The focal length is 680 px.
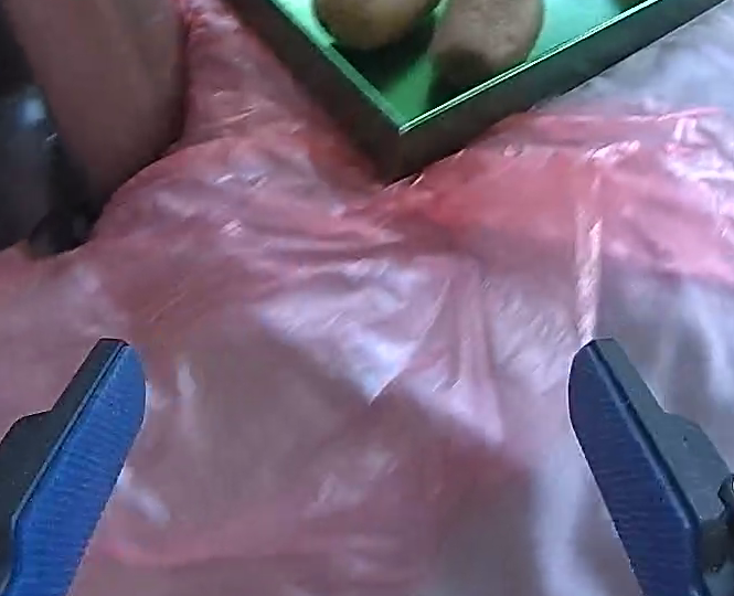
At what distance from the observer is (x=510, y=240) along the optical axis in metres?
0.23

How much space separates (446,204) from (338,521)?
11.5 centimetres

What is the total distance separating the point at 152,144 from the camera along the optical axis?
0.26 meters

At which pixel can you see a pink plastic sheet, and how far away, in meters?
[348, 307], 0.218 meters

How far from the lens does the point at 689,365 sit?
21.2 cm

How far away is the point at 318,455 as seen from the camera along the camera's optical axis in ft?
0.65

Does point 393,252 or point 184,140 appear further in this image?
point 184,140

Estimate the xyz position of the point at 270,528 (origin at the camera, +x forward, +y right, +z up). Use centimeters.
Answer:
(18.9, -2.7, -6.8)

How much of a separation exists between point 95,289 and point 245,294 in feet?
0.18

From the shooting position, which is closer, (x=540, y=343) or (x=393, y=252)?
(x=540, y=343)

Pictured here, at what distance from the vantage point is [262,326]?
213 mm

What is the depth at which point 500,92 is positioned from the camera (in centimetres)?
24.7

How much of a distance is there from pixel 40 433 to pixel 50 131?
13.7 cm

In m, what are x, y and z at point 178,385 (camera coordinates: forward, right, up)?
(0.207, -0.059, -0.029)

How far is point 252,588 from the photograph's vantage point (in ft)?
0.60

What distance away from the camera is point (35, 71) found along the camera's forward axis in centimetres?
18.2

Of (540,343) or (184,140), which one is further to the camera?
(184,140)

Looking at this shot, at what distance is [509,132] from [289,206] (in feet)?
0.30
